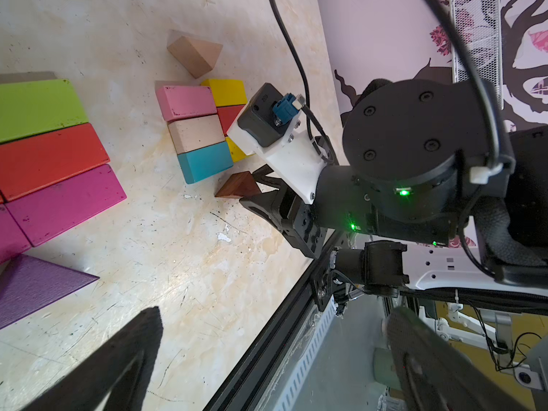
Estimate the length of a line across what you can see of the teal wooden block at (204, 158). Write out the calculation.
True size: about 2.9 cm
Edges: (201, 148), (210, 175)
Apparent size = sqrt((210 - 201)^2 + (175 - 148)^2) = 28 px
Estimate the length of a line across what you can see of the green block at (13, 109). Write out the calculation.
True size: about 3.2 cm
Edges: (11, 83), (16, 139)
Apparent size = sqrt((16 - 11)^2 + (139 - 83)^2) = 56 px
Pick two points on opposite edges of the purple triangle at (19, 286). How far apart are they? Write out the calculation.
True size: about 2.9 cm
Edges: (8, 264), (33, 312)
Apparent size = sqrt((33 - 8)^2 + (312 - 264)^2) = 54 px
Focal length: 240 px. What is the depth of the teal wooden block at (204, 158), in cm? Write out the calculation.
Distance = focal length * true size / apparent size = 240 * 2.9 / 28 = 24.9 cm
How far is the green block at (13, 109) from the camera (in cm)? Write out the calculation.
Distance = focal length * true size / apparent size = 240 * 3.2 / 56 = 13.7 cm
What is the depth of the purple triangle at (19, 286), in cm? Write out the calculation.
Distance = focal length * true size / apparent size = 240 * 2.9 / 54 = 12.9 cm
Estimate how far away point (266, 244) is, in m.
0.35
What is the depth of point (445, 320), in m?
1.24
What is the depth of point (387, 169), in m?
0.12
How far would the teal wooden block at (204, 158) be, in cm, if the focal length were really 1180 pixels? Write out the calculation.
Distance = focal length * true size / apparent size = 1180 * 2.9 / 28 = 122.2 cm
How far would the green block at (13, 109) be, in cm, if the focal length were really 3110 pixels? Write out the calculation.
Distance = focal length * true size / apparent size = 3110 * 3.2 / 56 = 177.7 cm
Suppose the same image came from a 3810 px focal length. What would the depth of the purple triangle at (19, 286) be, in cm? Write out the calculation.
Distance = focal length * true size / apparent size = 3810 * 2.9 / 54 = 204.6 cm
